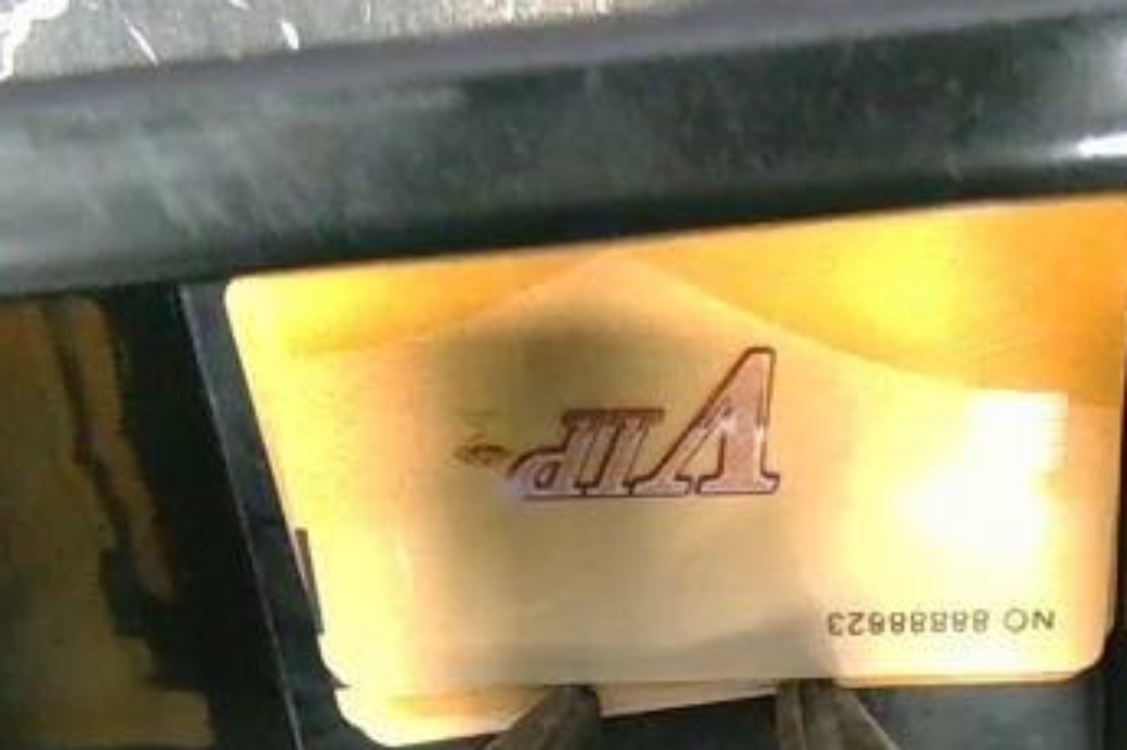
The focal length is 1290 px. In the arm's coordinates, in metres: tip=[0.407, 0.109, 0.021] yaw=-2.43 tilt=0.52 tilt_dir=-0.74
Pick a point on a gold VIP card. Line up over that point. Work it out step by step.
Gold VIP card: at (689, 466)
Spot straight below the gripper: (685, 704)
Gap right in the image: about 0.001 m
Gap up in the image: about 0.031 m
Image right, in the arm's axes = (cos(yaw), sin(yaw)) = (cos(-2.43), sin(-2.43)) = (-0.757, -0.653)
Image up, in the arm's axes = (-sin(yaw), cos(yaw)) = (0.653, -0.757)
Move = gap right * image right + gap up * image up = 0.001 * (-0.757, -0.653) + 0.031 * (0.653, -0.757) = (0.019, -0.024) m
Goal = tip + move = (0.407, 0.109) + (0.019, -0.024) = (0.426, 0.085) m
Length of the move = sqrt(0.019^2 + (-0.024)^2) = 0.031 m
Lined up before the move (within 0.02 m)? 0.031 >= 0.02, so no
